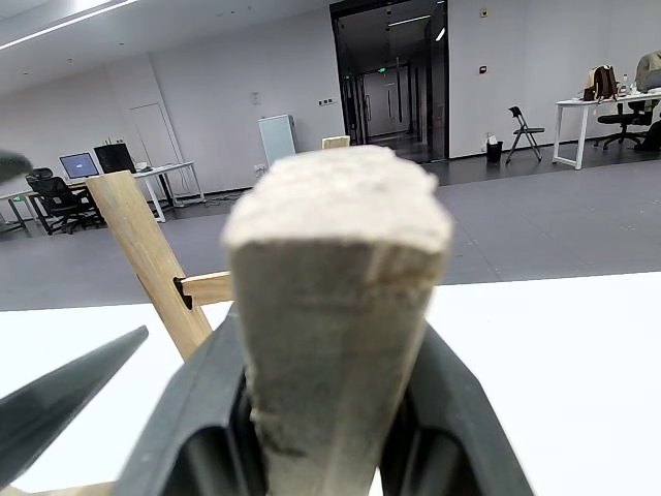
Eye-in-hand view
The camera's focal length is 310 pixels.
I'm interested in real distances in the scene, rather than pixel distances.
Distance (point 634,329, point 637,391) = 3 inches
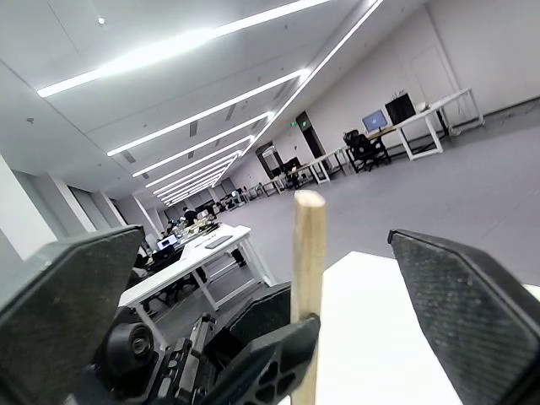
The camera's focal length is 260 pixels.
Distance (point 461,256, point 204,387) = 6 inches
